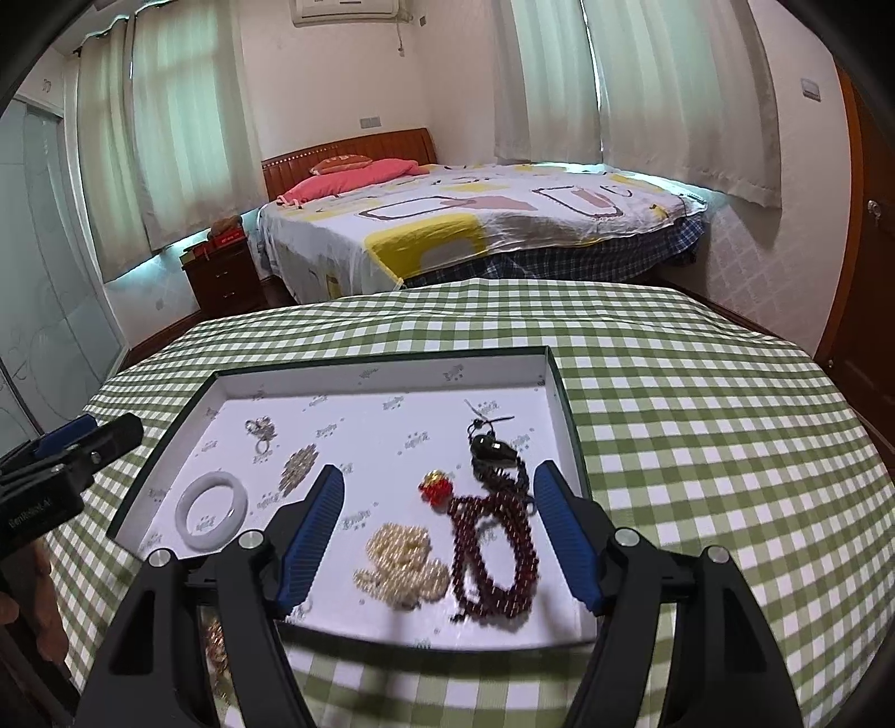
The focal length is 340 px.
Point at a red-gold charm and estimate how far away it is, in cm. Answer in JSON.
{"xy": [437, 487], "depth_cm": 19.7}
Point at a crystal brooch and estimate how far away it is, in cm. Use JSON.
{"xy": [296, 465], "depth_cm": 24.0}
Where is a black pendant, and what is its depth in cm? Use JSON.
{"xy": [493, 448], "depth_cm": 21.5}
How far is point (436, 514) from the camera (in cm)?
19.6
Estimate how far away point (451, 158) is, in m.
2.281
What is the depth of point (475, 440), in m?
0.221
